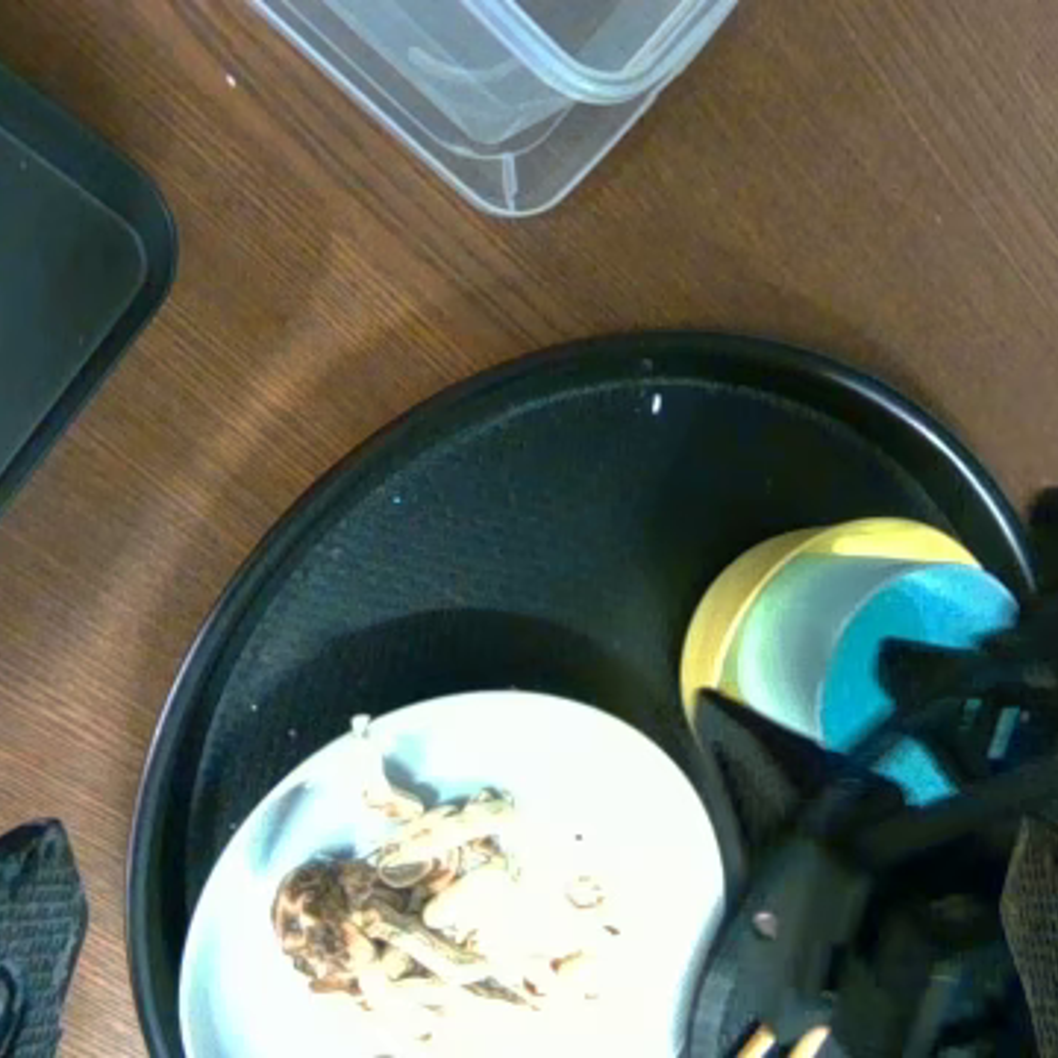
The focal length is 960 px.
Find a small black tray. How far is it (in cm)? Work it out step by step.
Location: (501, 556)
Opposite edges: (136, 822), (900, 400)
Apparent span = √((900 − 136)² + (822 − 400)²) = 873 px
Physical span ≈ 29.6 cm
Distance = focal length × physical span / apparent span = 960 × 29.6 / 873 = 32.5 cm
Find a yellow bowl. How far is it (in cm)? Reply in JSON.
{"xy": [880, 539], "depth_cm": 31.1}
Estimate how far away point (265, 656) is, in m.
0.302
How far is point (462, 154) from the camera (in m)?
0.297
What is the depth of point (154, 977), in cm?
29.8
